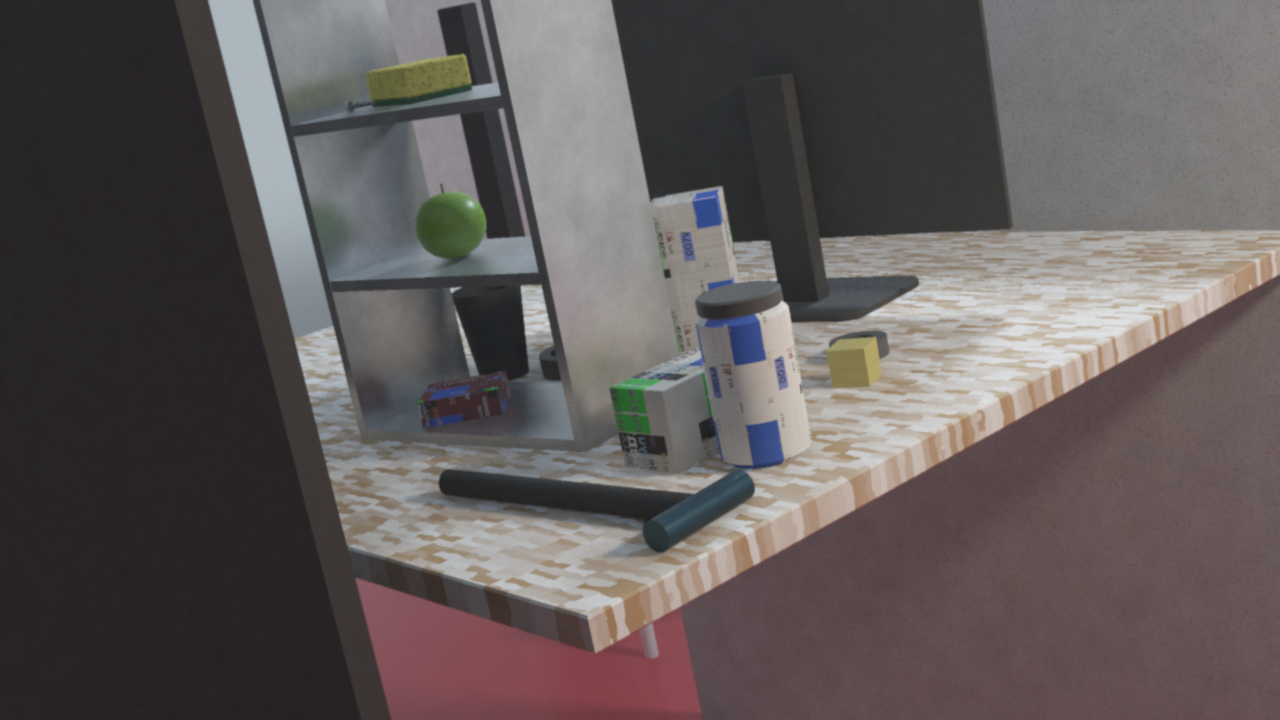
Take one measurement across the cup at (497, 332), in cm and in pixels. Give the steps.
Physical size: about 6.8 cm
Edges: (465, 336), (524, 330)
Apparent size = sqrt((524 - 465)^2 + (336 - 330)^2) = 59 px
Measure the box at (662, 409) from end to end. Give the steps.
Physical size: about 10.1 cm
Edges: (654, 367), (675, 472)
Apparent size = sqrt((675 - 654)^2 + (472 - 367)^2) = 107 px
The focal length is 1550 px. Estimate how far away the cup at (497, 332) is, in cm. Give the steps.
Distance from the camera = focal length * physical size / apparent size = 1550 * 6.8 / 59 = 178.6 cm
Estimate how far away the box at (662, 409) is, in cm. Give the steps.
Distance from the camera = focal length * physical size / apparent size = 1550 * 10.1 / 107 = 146.3 cm
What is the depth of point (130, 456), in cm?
112.6
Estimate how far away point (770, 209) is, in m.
1.860
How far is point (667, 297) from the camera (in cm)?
157.8
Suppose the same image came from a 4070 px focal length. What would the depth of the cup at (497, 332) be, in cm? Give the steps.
Distance from the camera = focal length * physical size / apparent size = 4070 * 6.8 / 59 = 469.1 cm
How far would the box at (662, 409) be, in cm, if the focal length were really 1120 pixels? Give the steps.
Distance from the camera = focal length * physical size / apparent size = 1120 * 10.1 / 107 = 105.7 cm
